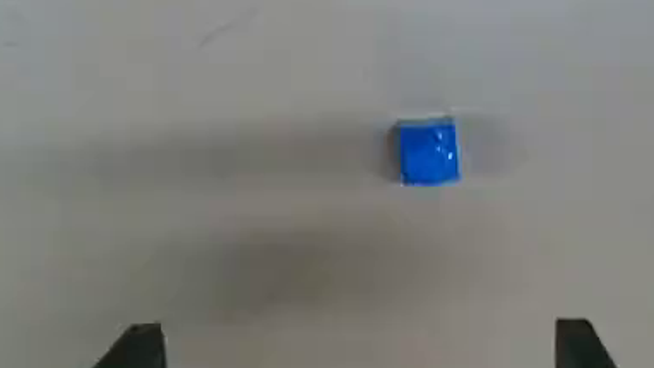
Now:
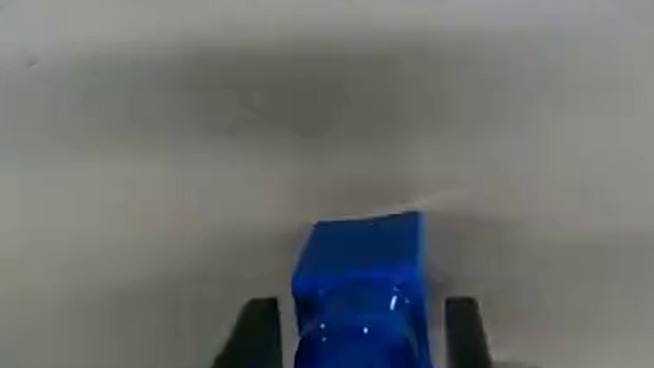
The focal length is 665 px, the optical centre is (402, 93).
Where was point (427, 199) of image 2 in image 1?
[451, 114]
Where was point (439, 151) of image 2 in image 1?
[458, 90]
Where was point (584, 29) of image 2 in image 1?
[528, 33]
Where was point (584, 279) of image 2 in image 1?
[527, 156]
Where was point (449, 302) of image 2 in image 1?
on the gripper
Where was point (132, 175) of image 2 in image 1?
[306, 100]
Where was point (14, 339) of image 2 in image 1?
[238, 185]
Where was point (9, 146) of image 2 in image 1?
[245, 84]
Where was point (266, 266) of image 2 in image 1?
[370, 147]
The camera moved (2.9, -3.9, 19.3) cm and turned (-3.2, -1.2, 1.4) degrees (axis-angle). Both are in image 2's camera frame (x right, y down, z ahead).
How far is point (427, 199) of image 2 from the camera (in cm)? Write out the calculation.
In image 1: (451, 114)
Lens distortion: small
Corrected for the turn = (451, 114) rotated by (3.2, 1.2, -1.4) degrees = (465, 75)
Parallax in y = 75 - 199 = -124 px
Pixels from centre = 75 - 93 = -18 px
Depth = (focal length × move down - pixels from centre × move ahead) / parallax = (665 × (-3.9) - (-18) × 19.3) / (-124) = (-2593.5 - (-347.4)) / (-124) = -2246.1 / (-124) = 18.1 cm
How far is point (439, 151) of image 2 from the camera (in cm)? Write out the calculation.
In image 1: (458, 90)
Lens distortion: small
Corrected for the turn = (458, 90) rotated by (3.2, 1.2, -1.4) degrees = (472, 51)
Parallax in y = 51 - 151 = -100 px
Pixels from centre = 51 - 93 = -42 px
Depth = (focal length × move down - pixels from centre × move ahead) / parallax = (665 × (-3.9) - (-42) × 19.3) / (-100) = (-2593.5 - (-810.6)) / (-100) = -1782.9 / (-100) = 17.8 cm
